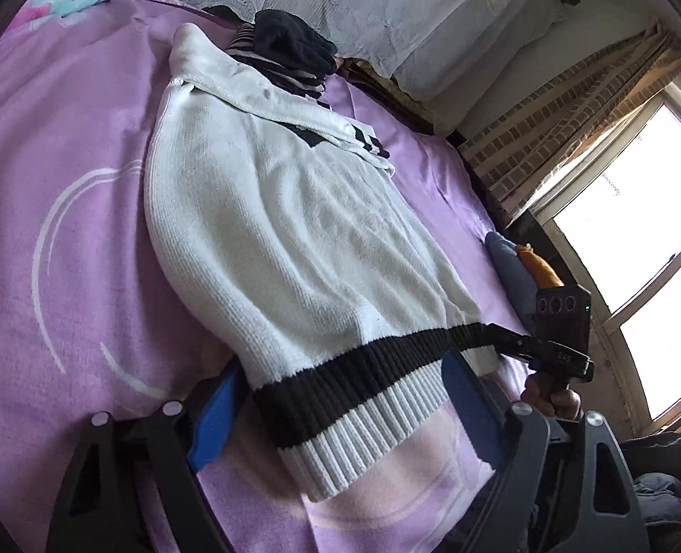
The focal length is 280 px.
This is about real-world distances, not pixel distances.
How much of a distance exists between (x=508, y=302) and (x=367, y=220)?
0.390m

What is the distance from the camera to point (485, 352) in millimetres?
248

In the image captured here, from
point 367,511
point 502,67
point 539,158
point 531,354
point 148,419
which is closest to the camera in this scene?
point 148,419

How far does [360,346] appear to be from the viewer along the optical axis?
135 mm

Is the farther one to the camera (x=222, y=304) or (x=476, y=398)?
(x=222, y=304)

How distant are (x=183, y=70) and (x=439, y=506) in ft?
1.288

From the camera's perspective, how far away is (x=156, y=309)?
0.093 meters

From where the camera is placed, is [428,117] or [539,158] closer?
[539,158]

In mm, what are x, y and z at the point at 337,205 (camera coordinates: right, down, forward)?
(-2, -61, 240)

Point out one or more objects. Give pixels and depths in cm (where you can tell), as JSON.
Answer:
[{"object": "black-and-white ribbed hem", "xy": [362, 398], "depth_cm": 11.7}, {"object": "purple bedspread", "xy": [64, 206]}, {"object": "window", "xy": [641, 224]}, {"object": "white knit sweater", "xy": [293, 242], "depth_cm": 16.8}]

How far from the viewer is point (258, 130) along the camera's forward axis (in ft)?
0.755

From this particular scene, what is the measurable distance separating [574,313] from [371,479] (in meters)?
0.293

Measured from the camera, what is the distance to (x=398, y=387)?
13.4 cm

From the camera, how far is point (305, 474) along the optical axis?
86mm

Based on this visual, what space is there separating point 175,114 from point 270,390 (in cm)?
20.0

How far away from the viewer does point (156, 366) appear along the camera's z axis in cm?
8.1

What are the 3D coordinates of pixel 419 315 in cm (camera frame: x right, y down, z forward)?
(6.1, 3.0, 21.0)

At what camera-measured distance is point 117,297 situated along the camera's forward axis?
82mm
